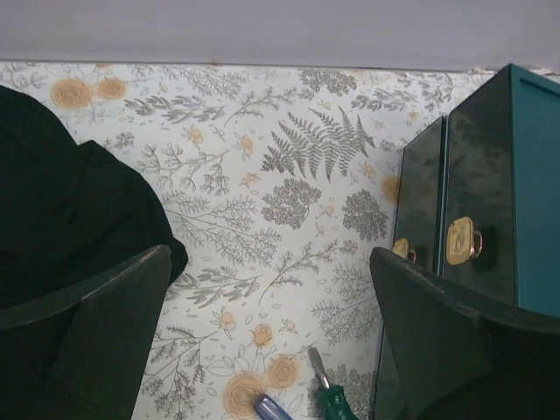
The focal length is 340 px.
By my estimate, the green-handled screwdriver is 30.6 cm from the camera.
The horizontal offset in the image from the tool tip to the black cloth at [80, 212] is 16.4 cm left.
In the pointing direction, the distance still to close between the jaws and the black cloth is 10.5 cm.
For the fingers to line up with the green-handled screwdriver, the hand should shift 5.4 cm right.
